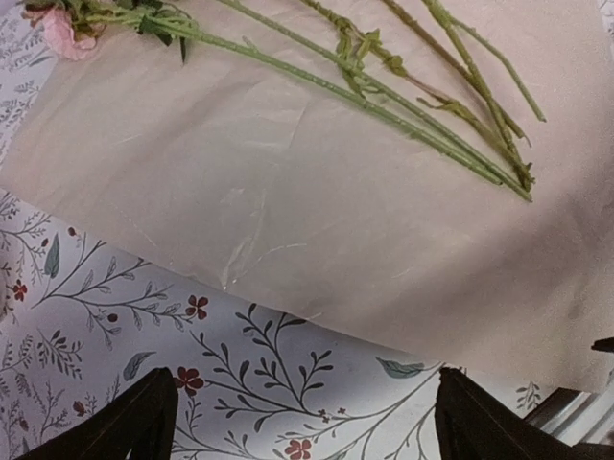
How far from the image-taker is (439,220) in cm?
18.1

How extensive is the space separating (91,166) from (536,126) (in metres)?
0.326

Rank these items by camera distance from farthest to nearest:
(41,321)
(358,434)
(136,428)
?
(41,321) → (358,434) → (136,428)

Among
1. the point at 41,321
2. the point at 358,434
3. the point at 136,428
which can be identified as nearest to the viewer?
the point at 136,428

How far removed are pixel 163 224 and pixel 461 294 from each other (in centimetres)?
18.4

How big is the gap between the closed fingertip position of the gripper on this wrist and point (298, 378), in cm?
8.2

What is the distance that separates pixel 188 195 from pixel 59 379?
0.170 metres

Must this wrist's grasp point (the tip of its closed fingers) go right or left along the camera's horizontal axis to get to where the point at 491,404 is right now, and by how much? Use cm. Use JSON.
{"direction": "right", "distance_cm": 4.8}

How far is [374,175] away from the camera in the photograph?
0.613ft

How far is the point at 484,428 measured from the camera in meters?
0.061

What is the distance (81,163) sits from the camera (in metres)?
0.204

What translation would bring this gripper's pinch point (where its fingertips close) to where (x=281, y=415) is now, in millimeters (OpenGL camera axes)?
(-13, -56, -71)

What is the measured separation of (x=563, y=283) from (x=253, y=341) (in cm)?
20.2

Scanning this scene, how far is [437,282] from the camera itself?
0.175 metres

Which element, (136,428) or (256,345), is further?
(256,345)

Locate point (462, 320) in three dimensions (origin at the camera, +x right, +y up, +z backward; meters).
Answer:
(0.092, -0.055, -0.169)

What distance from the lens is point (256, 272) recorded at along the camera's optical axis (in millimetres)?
182

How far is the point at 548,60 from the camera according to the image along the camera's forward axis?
0.201 metres

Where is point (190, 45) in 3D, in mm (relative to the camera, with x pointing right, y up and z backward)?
(-88, 139, -215)

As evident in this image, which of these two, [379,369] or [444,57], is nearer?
[379,369]

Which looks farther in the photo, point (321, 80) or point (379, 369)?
point (321, 80)

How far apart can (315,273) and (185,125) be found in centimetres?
12.8

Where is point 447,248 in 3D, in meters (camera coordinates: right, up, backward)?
(0.083, -0.013, -0.178)

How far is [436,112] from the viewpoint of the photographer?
19.4 centimetres

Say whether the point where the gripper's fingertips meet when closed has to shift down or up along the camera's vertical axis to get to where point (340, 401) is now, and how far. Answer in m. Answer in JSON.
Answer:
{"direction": "down", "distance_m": 0.047}

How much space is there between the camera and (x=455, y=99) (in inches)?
7.68

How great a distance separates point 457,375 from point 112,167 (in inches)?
9.10
